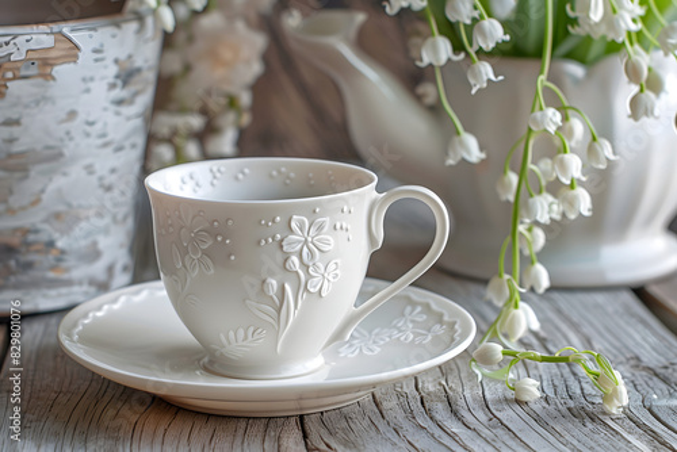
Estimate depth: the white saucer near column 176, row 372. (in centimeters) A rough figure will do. About 49 cm
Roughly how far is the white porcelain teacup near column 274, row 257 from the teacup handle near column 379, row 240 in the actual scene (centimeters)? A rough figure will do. About 5 cm
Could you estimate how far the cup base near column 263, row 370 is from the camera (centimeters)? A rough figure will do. About 49 cm
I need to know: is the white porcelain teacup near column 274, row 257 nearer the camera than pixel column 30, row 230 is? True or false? True
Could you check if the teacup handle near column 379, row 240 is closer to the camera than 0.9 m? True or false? True
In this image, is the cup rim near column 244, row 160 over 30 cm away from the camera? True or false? True
